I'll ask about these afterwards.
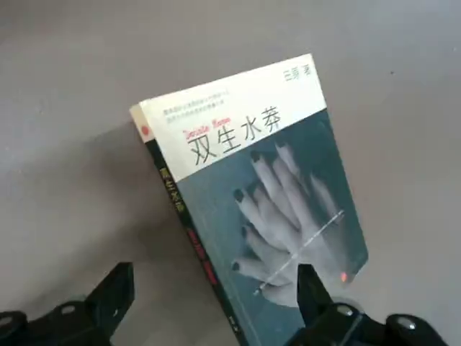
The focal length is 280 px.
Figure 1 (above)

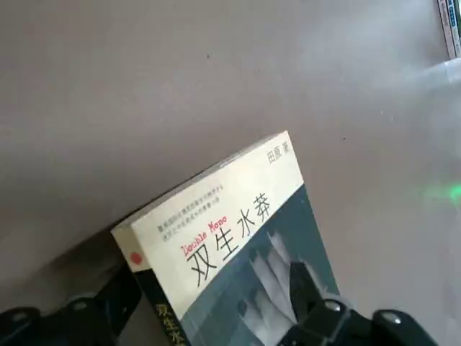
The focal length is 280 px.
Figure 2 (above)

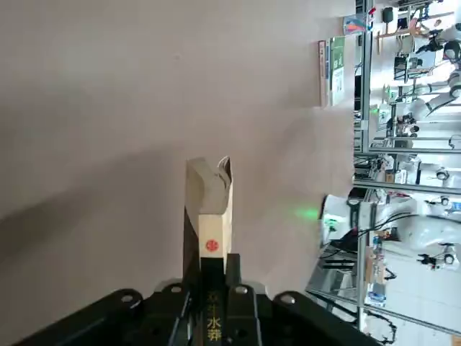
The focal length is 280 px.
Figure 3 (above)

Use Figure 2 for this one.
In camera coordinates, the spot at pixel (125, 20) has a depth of 165 mm.
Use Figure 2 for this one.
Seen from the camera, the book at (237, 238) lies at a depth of 169 mm.
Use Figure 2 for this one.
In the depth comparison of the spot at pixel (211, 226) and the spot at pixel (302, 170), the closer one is the spot at pixel (211, 226).
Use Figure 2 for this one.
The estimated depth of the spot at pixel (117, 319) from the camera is 115 mm.
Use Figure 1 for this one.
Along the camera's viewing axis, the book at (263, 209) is 205 mm out.
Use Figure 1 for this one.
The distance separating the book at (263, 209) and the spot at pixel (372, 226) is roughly 168 mm.
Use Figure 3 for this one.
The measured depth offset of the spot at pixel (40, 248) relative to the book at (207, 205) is 143 mm.
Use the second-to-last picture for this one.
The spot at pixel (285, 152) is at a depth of 230 mm.
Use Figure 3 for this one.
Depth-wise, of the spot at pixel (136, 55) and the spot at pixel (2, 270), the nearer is the spot at pixel (2, 270).
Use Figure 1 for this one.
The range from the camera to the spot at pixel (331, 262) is 248 mm.
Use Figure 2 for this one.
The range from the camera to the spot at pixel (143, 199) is 162 mm.
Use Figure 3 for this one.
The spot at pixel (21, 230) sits 264 mm from the camera.
